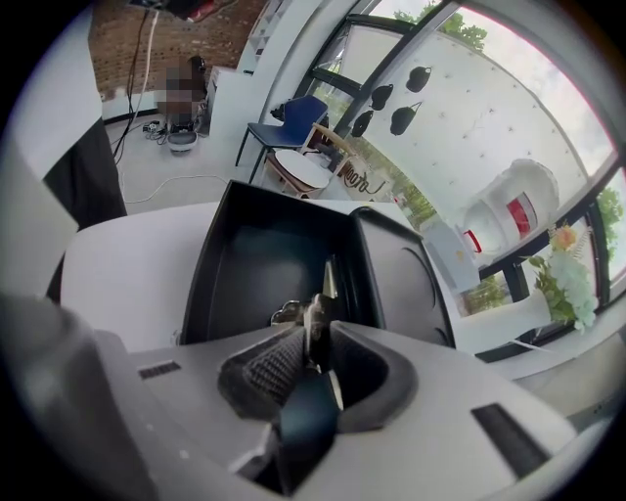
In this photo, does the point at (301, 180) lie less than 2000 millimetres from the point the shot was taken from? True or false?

True

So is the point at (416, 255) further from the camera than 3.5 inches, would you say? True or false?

True

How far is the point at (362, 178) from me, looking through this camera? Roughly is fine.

Roughly 103 centimetres

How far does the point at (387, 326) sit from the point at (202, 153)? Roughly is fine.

Roughly 185 centimetres

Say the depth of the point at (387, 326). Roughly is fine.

Roughly 10 centimetres

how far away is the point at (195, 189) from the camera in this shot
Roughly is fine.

Roughly 91 centimetres

